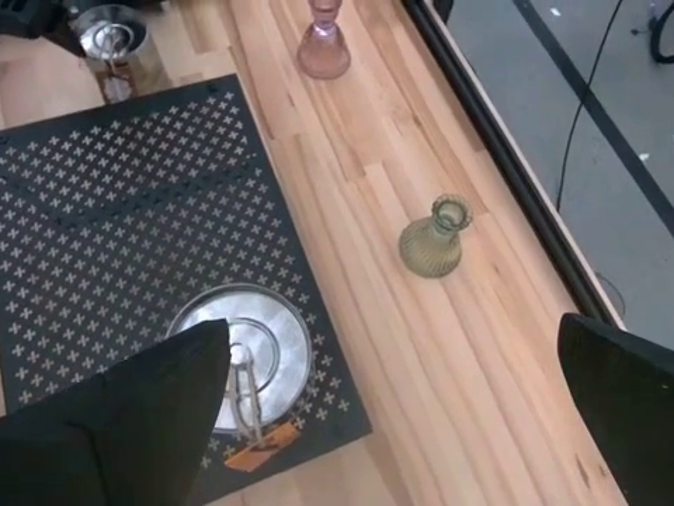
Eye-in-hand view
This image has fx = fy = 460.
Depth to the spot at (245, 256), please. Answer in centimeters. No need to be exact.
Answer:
approx. 35 centimeters
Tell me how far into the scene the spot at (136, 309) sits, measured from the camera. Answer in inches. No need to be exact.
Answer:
approx. 13 inches
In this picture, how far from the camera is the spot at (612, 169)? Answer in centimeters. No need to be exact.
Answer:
approx. 157 centimeters
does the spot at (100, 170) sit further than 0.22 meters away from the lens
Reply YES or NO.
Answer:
YES
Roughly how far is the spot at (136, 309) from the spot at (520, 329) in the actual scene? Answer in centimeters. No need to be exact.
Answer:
approx. 37 centimeters
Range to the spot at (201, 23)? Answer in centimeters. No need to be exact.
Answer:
approx. 61 centimeters
